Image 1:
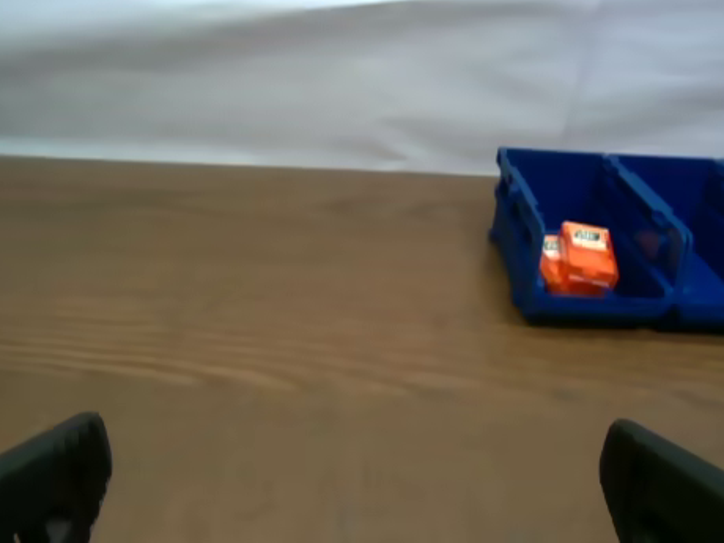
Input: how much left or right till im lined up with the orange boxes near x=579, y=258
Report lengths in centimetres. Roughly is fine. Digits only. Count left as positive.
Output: -16
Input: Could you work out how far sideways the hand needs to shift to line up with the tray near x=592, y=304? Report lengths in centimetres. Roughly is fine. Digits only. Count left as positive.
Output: -16
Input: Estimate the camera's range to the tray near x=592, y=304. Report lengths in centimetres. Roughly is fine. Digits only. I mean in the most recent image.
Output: 36
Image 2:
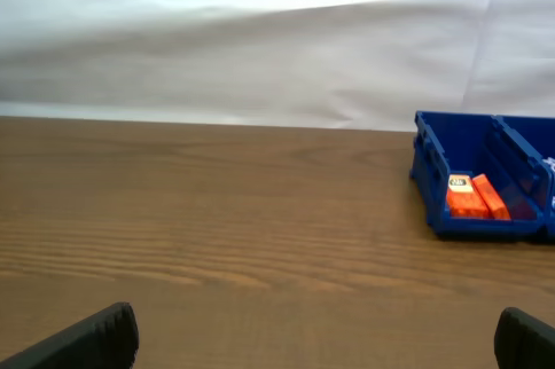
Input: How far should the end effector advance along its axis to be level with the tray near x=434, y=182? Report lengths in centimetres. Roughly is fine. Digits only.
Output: 28
